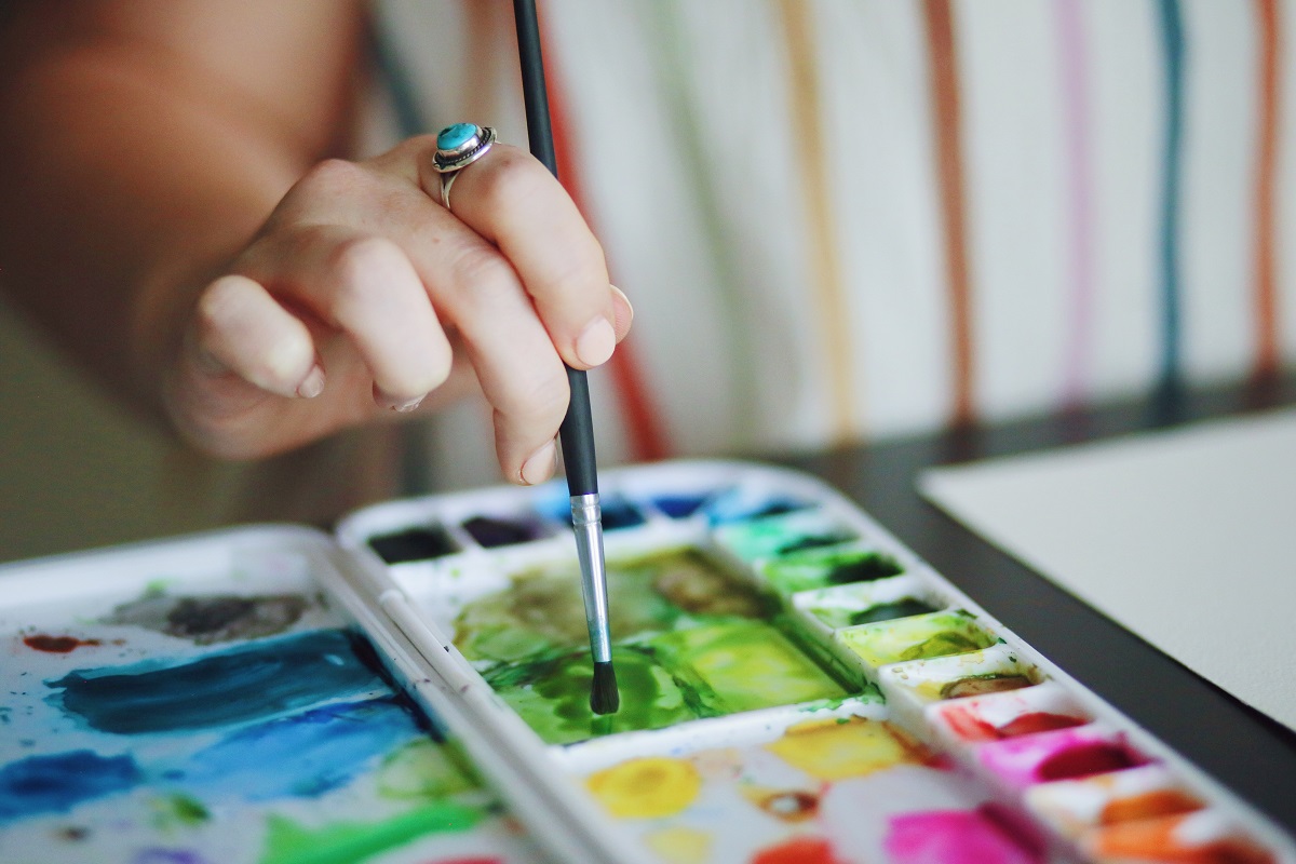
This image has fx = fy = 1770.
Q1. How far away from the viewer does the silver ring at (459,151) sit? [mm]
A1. 355 millimetres

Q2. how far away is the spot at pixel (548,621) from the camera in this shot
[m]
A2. 0.388 metres

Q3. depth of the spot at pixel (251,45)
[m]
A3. 0.522 metres

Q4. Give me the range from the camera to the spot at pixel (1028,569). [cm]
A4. 41.0 centimetres

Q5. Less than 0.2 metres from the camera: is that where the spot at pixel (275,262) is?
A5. No

